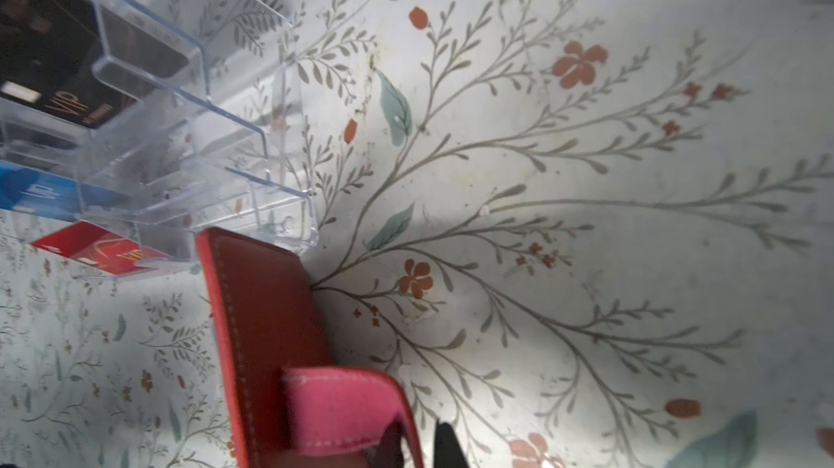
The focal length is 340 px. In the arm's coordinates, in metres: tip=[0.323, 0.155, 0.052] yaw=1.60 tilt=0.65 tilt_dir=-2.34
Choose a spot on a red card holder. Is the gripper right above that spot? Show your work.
Red card holder: at (312, 410)
Going straight down, the gripper lands at: (466, 386)
Offset right in the image: about -0.028 m
Offset up in the image: about 0.008 m, ignoring height (the point only appears below the landing spot because of the viewpoint)
Image right, in the arm's axes = (cos(yaw), sin(yaw)) = (cos(1.60), sin(1.60)) = (-0.029, 1.000)
Image up, in the arm's axes = (-sin(yaw), cos(yaw)) = (-1.000, -0.029)
Move = offset right * image right + offset up * image up = -0.028 * (-0.029, 1.000) + 0.008 * (-1.000, -0.029) = (-0.007, -0.028) m
Target = tip + move = (0.323, 0.155) + (-0.007, -0.028) = (0.316, 0.127) m
Length of the move = sqrt((-0.007)^2 + (-0.028)^2) = 0.029 m
Lined up (within 0.02 m)? 0.029 >= 0.02, so no
